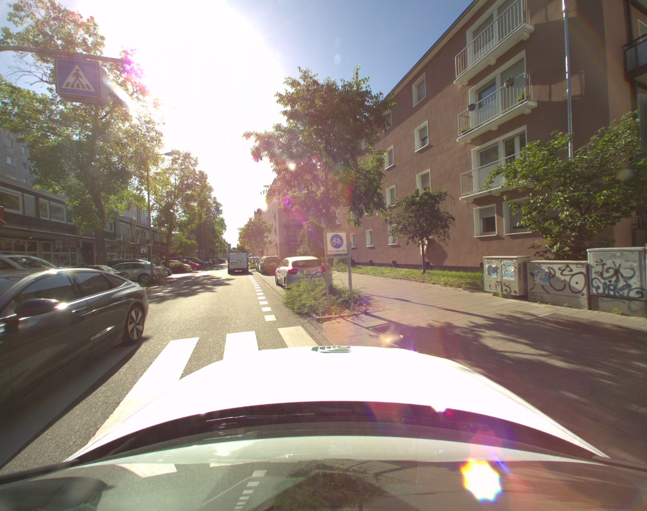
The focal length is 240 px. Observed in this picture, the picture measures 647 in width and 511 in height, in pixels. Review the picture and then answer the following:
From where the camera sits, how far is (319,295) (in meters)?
6.81

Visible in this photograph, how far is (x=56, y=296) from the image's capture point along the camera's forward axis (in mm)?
4160

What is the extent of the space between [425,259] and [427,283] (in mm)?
2583

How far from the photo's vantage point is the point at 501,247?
10.5 meters

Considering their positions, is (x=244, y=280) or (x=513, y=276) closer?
(x=513, y=276)

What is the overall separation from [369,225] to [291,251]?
23.8m

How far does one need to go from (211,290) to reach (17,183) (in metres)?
17.9

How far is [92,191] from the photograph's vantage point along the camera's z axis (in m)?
13.3

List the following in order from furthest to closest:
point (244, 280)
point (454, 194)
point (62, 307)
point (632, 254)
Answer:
point (244, 280)
point (454, 194)
point (632, 254)
point (62, 307)

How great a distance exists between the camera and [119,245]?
29.1 meters

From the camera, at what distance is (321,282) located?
8203 mm

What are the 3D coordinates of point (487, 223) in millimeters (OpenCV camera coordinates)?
(8588, -1610, 13056)

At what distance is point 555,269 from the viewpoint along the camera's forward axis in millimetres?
5733

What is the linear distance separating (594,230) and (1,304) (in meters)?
13.0

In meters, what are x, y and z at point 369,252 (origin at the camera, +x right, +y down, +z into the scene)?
(3.60, -0.10, 20.93)

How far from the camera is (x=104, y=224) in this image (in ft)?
44.5

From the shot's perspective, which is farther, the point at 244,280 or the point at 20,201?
the point at 20,201

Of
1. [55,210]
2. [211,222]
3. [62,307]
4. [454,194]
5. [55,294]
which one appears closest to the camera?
[62,307]

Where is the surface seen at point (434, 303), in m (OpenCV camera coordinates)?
(2.85, 1.30, 6.46)

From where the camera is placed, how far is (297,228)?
4474 cm

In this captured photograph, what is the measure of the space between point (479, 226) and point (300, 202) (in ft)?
29.2

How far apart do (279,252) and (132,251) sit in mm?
21074
